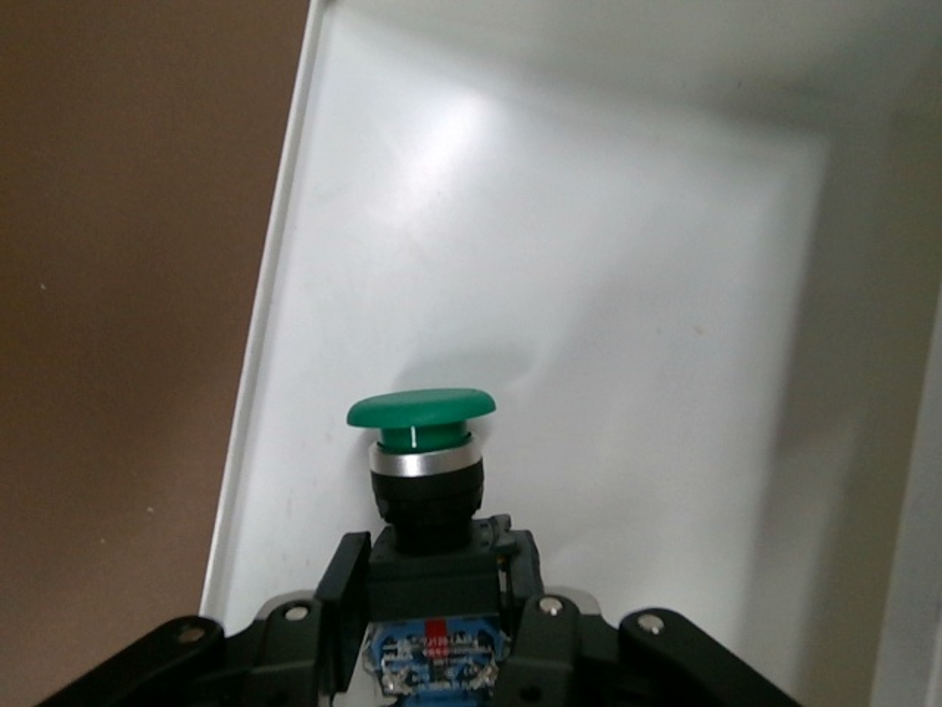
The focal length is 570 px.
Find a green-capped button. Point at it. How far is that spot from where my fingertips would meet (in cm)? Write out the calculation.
Where the fingertips would meet: pixel (436, 563), depth ~ 16.4 cm
Green-capped button: pixel (417, 420), depth ~ 13.5 cm
Forward = object depth - fingertip depth = 13.5 - 16.4 = -2.9 cm
Right of the fingertips ~ -0.3 cm
Down from the fingertips ~ -4.4 cm
Distance = sqrt(forward**2 + right**2 + down**2) = sqrt((-2.9)**2 + (-0.3)**2 + (-4.4)**2) = 5.3 cm
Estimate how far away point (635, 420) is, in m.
0.176
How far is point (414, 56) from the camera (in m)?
0.171
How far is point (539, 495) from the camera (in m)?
0.174
